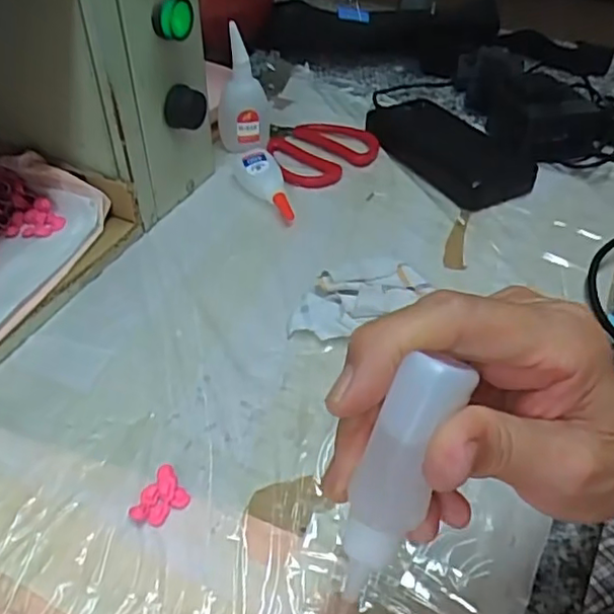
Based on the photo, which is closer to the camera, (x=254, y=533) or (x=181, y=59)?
(x=254, y=533)

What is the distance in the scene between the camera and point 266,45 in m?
0.782

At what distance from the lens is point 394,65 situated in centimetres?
76.5

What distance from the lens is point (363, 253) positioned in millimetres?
466

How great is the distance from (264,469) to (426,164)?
1.070 feet

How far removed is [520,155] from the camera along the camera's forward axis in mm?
557

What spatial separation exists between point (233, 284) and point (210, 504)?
17.5cm

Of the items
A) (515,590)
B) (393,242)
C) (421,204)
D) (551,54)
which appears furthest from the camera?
(551,54)

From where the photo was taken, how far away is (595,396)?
194 mm

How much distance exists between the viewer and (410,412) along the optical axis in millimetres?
170

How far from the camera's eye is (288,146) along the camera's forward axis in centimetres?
59.3

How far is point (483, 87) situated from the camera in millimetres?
664

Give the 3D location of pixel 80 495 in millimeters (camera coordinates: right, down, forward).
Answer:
(-117, 98, 334)

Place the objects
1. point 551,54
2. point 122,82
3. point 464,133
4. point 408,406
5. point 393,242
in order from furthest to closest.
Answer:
point 551,54
point 464,133
point 393,242
point 122,82
point 408,406

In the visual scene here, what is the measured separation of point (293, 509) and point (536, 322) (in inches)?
7.50

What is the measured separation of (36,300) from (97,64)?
0.510 ft

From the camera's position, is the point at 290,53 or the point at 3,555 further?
the point at 290,53

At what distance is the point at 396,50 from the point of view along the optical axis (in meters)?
0.785

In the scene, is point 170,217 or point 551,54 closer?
point 170,217

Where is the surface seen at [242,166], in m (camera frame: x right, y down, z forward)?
(-0.055, -0.120, 0.549)

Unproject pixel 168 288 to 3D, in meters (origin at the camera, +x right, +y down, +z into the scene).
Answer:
(-0.098, -0.013, 0.456)

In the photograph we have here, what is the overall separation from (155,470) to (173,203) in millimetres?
257
